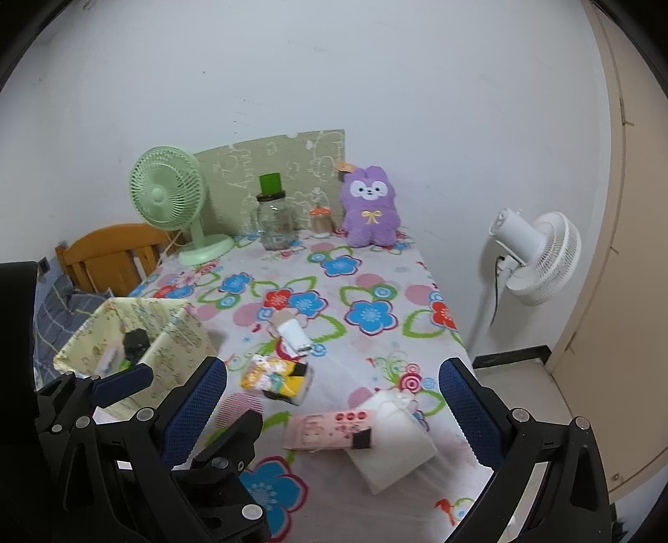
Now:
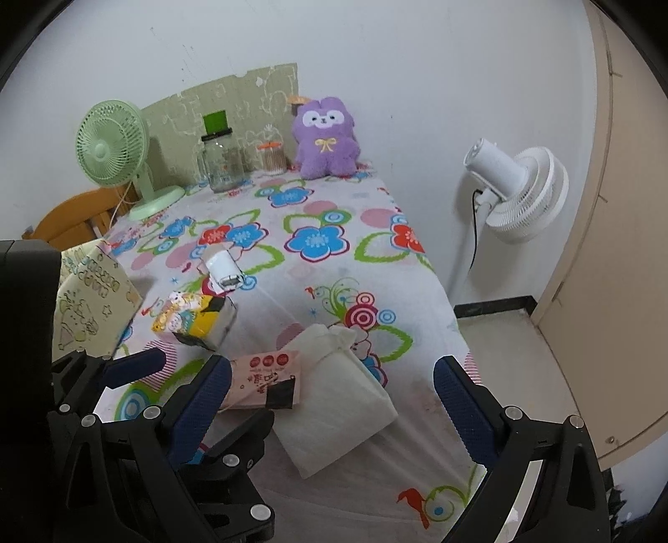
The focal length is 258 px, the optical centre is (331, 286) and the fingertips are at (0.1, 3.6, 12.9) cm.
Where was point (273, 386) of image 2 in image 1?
[356, 434]
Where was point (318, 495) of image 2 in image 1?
[384, 505]
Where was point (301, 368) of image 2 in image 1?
[374, 421]
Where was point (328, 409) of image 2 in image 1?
[392, 447]
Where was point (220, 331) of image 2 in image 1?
[302, 390]
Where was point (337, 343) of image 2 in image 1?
[398, 405]
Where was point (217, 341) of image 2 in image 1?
[300, 398]
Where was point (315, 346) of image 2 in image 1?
[383, 407]
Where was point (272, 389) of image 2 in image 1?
[355, 435]
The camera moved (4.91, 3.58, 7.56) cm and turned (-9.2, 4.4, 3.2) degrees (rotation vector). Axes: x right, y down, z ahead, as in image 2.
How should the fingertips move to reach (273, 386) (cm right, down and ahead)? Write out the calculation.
Same point in image 1: (356, 434)
Lens distortion: too large to triangulate
Depth: about 15.0 cm
Right of the camera: about -3.7 cm
Down from the camera: about 6.3 cm
Offset = (right, down, depth) - fingertips = (-3.7, 6.3, 15.0) - (0.1, 3.6, 12.9) = (-3.8, 2.7, 2.1) cm
Between the fingers? no
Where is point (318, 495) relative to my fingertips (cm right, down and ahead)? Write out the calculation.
Same point in image 1: (384, 505)
Lens distortion: too large to triangulate
Depth: about 11.6 cm
Right of the camera: about -0.8 cm
Down from the camera: about 12.5 cm
Offset = (right, down, depth) - fingertips = (-0.8, 12.5, 11.6) - (0.1, 3.6, 12.9) = (-0.9, 8.9, -1.3) cm
Between the fingers? no
